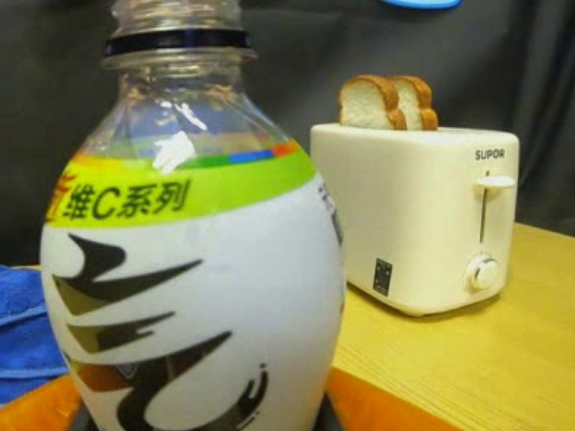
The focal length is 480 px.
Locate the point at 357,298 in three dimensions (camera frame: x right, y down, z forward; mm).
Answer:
(57, 75, 363)

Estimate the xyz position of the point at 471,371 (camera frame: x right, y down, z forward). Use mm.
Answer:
(114, 108, 255)

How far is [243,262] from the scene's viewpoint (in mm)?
76

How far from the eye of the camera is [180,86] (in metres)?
0.08

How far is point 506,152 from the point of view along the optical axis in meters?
0.31

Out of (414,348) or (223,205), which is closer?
(223,205)

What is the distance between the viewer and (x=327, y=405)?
0.395ft

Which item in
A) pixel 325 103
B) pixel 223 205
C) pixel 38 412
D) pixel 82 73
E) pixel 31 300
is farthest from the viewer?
pixel 325 103

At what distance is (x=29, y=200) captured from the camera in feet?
1.36

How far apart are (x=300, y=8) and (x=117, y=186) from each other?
49.9 cm

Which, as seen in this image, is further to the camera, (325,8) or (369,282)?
(325,8)

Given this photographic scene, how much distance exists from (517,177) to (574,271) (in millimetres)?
173

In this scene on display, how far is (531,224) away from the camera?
0.78m

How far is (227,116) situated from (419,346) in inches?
10.08

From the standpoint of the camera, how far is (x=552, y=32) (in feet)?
2.21

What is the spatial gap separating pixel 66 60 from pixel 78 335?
0.40 m

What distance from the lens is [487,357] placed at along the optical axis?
0.887 ft

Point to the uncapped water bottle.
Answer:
(186, 291)
